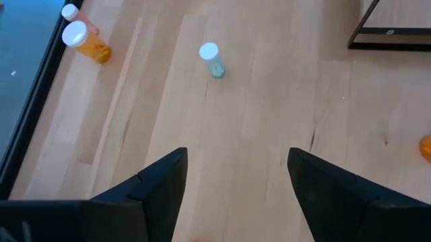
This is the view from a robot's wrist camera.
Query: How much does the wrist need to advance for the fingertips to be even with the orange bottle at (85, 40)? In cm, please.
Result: Around 28.0 cm to go.
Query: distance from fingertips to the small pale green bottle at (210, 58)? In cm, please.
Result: Distance is 21.2 cm.
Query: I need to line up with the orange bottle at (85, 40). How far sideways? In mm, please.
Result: For the orange bottle at (85, 40): 228 mm left.
